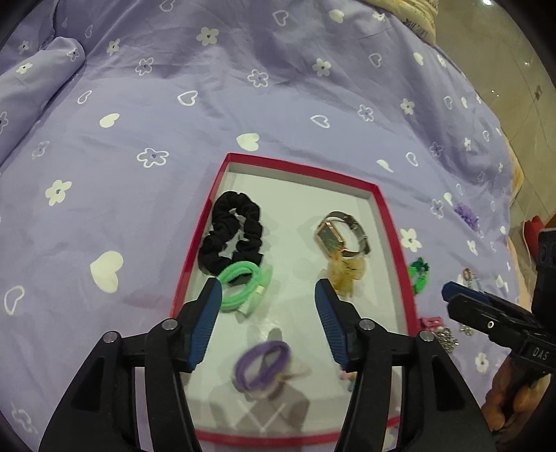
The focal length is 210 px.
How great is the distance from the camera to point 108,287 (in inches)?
5.73

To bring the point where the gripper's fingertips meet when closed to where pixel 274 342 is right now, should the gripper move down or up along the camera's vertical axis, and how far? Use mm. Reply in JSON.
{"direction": "down", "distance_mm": 53}

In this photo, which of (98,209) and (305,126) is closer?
(98,209)

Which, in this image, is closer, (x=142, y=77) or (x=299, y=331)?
(x=299, y=331)

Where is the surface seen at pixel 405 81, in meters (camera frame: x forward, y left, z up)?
(0.357, -0.342, 0.368)

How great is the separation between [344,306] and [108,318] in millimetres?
178

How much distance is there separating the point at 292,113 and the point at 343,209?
0.204 metres

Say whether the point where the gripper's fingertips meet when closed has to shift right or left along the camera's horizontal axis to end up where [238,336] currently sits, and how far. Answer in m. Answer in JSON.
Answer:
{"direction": "left", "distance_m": 0.023}

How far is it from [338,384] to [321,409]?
0.027 meters

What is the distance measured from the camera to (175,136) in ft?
0.881

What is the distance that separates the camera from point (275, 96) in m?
0.350

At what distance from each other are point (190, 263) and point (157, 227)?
63mm

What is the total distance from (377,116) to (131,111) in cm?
50.7

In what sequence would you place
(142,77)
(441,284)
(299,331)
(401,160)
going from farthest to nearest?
(401,160), (142,77), (441,284), (299,331)

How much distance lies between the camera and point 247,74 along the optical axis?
333mm

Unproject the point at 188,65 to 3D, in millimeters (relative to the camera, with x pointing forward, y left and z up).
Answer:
(302, 152, 311)

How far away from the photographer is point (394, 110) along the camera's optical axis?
1.320ft

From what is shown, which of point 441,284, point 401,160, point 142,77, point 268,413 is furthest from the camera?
point 401,160

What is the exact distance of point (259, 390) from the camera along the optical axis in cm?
13.1

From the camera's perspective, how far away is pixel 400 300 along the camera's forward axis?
0.610 feet

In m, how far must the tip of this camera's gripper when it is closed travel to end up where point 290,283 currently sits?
0.070

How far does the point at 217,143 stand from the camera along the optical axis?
0.289 m

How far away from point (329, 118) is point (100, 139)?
400 millimetres

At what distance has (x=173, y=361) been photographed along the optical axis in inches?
2.29

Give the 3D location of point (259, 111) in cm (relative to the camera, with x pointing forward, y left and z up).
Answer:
(33.1, 1.5, 20.1)

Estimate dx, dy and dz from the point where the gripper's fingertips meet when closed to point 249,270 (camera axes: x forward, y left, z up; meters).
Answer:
(0.044, 0.015, 0.001)
